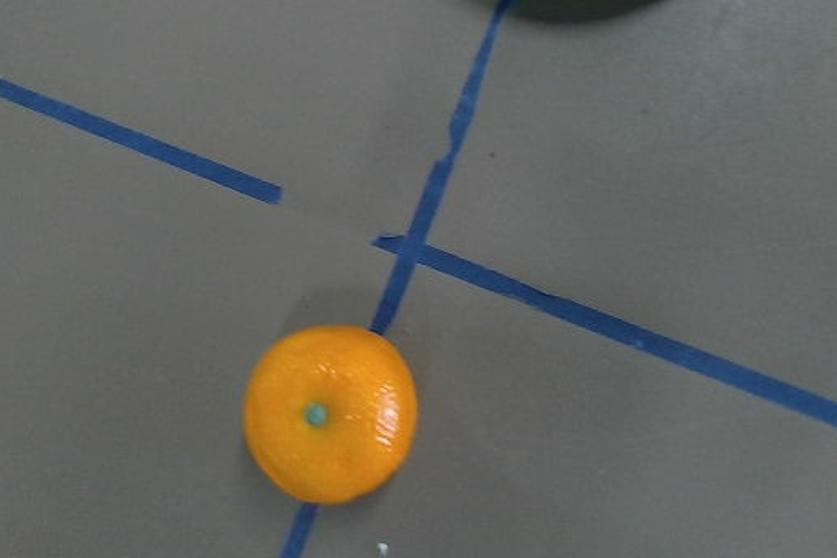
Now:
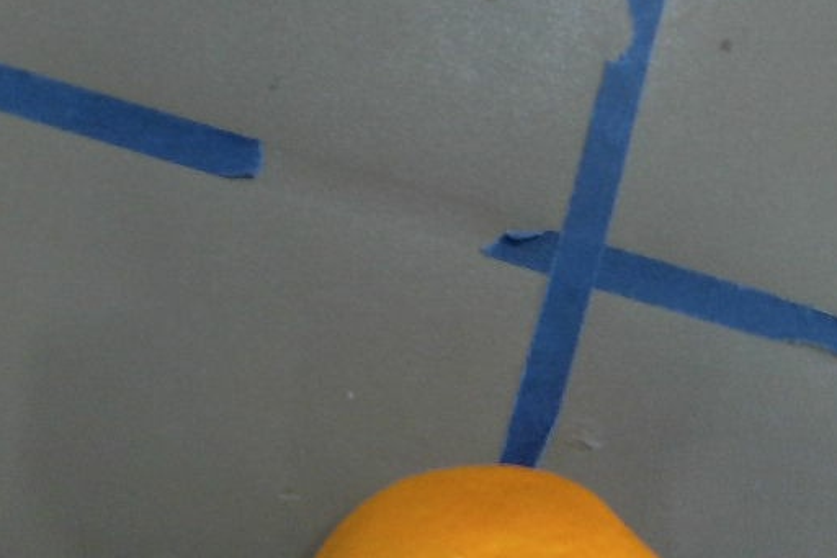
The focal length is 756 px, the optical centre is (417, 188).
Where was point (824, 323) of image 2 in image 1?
[524, 288]
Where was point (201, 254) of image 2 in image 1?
[254, 234]
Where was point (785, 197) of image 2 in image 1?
[512, 228]
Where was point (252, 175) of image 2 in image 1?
[278, 203]
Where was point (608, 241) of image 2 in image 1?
[426, 242]
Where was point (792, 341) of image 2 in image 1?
[506, 295]
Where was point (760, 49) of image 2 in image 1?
[510, 158]
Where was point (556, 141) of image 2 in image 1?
[408, 195]
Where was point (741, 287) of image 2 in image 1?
[485, 268]
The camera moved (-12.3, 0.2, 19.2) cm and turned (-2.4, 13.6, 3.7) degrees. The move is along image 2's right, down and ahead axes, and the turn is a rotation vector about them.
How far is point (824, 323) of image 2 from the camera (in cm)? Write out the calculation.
Same point in image 1: (524, 288)
Lens distortion: small
With the camera's turn undone = (524, 288) rotated by (2.4, -13.6, -3.7) degrees = (349, 254)
Disparity in x = 349 - 824 = -475 px
Pixels from centre = 349 - 417 = -68 px
Depth = (focal length * move right - pixels from centre * move ahead) / disparity = (756 * (-12.3) - (-68) * 19.2) / (-475) = (-9298.8 - (-1305.6)) / (-475) = -7993.2 / (-475) = 16.8 cm
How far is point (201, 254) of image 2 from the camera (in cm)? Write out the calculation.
Same point in image 1: (254, 234)
Lens distortion: small
With the camera's turn undone = (254, 234) rotated by (2.4, -13.6, -3.7) degrees = (55, 222)
Disparity in x = 55 - 201 = -146 px
Pixels from centre = 55 - 417 = -362 px
Depth = (focal length * move right - pixels from centre * move ahead) / disparity = (756 * (-12.3) - (-362) * 19.2) / (-146) = (-9298.8 - (-6950.4)) / (-146) = -2348.4 / (-146) = 16.1 cm
